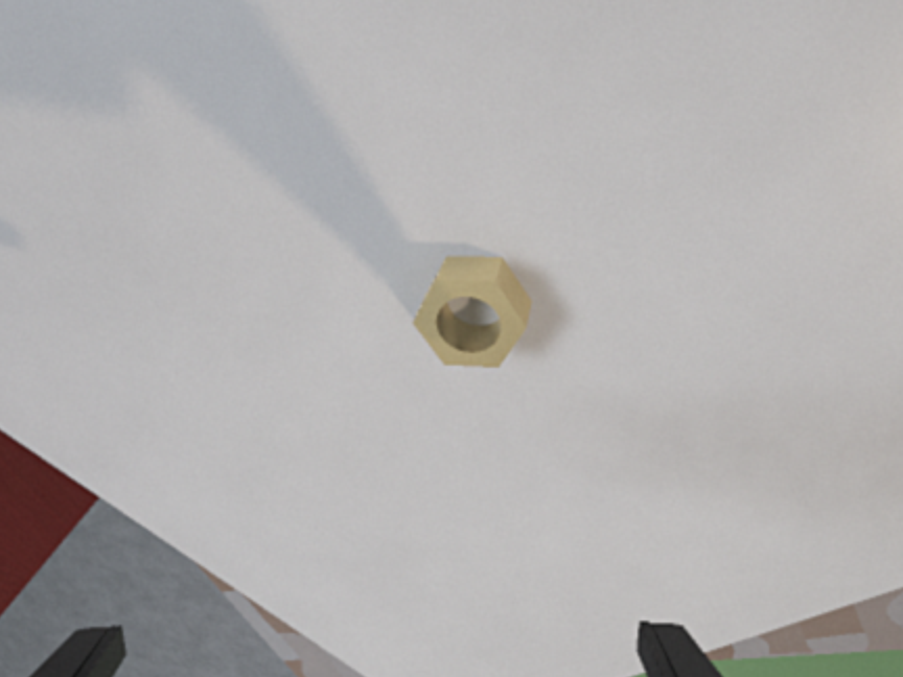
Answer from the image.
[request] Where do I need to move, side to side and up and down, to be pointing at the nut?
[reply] right 19 millimetres, up 34 millimetres
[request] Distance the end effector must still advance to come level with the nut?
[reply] 77 millimetres
